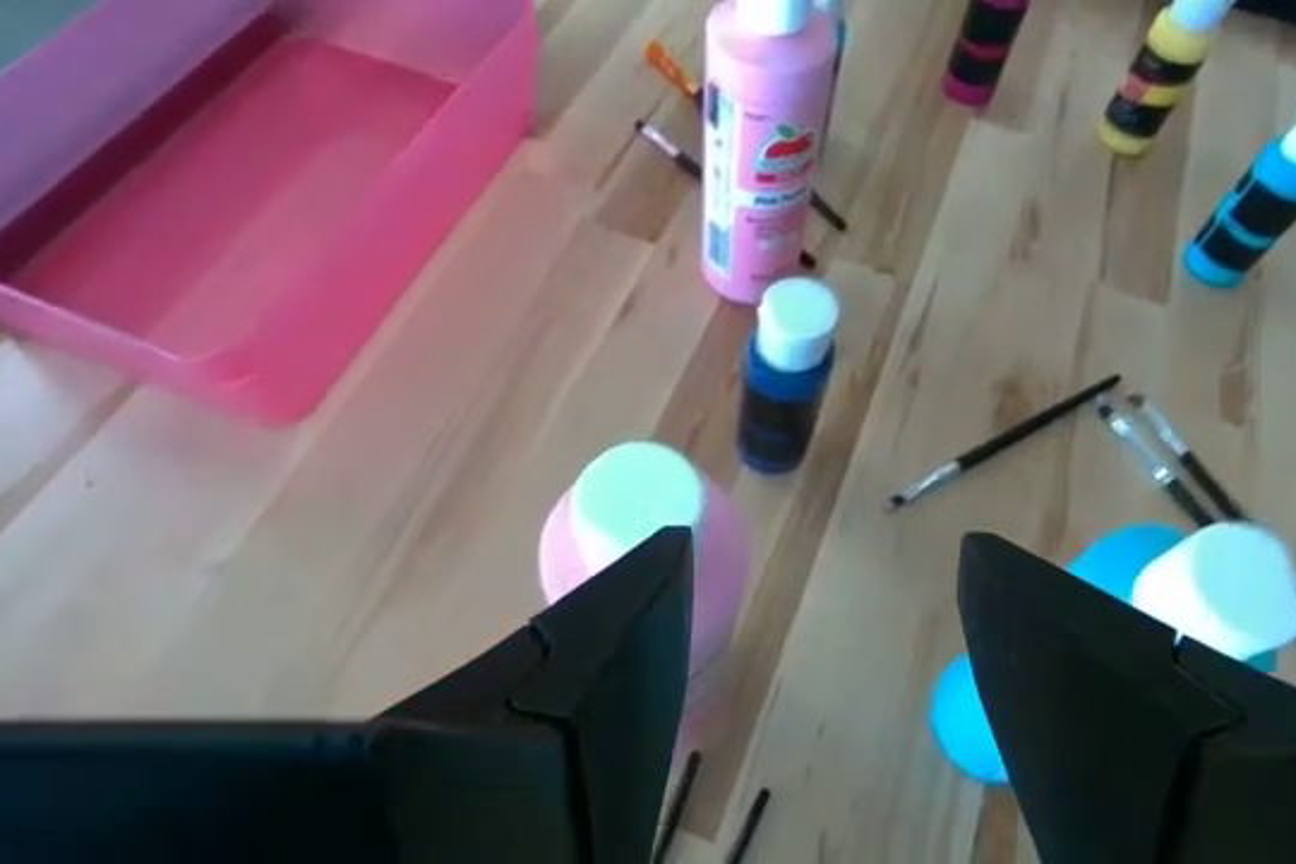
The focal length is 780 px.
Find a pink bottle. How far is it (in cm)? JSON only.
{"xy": [774, 46], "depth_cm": 27.9}
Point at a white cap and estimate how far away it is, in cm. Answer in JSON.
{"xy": [1220, 586], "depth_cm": 16.1}
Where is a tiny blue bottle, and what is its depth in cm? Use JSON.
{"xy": [1294, 169], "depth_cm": 36.2}
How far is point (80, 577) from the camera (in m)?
0.30
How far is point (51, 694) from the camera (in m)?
0.28
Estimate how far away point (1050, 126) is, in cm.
48.1
